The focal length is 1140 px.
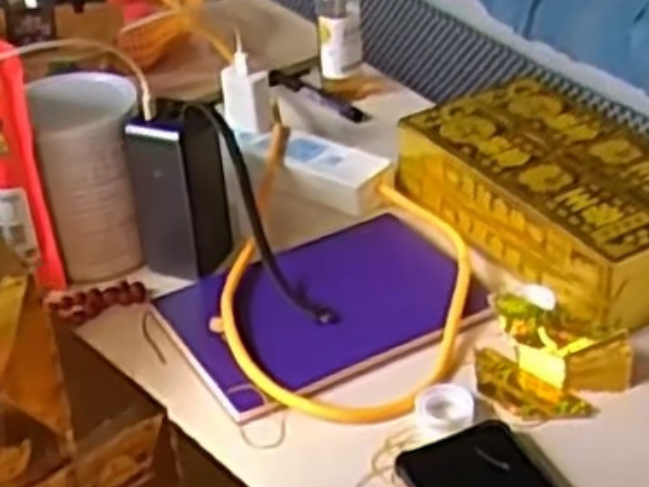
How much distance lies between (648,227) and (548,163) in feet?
0.363

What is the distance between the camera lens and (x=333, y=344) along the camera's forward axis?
782 millimetres

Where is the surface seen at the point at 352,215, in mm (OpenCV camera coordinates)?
(23, -23, 932)

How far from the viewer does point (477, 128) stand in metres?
0.910

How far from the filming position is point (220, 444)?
0.730m

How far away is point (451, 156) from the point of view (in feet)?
2.915

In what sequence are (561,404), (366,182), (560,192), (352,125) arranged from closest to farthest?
1. (561,404)
2. (560,192)
3. (366,182)
4. (352,125)

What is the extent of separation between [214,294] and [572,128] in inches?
12.25

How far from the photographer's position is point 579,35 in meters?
1.625

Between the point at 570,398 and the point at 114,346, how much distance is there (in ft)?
1.056

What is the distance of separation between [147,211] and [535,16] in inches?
40.19

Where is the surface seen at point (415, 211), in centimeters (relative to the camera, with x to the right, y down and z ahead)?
(7.3, -2.6, 92.4)

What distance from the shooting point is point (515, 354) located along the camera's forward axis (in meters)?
0.789

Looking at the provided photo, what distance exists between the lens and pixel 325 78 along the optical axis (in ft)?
3.667

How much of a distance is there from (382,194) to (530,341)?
23.4cm

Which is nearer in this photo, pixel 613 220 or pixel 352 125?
pixel 613 220

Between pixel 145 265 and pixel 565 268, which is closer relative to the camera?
pixel 565 268

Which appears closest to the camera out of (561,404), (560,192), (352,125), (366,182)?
(561,404)

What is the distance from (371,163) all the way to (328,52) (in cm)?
18.6

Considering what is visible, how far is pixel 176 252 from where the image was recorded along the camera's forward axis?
2.793 ft

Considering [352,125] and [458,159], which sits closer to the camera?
[458,159]

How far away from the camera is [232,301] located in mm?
815

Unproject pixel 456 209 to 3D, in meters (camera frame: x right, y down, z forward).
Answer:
(0.103, -0.026, 0.896)
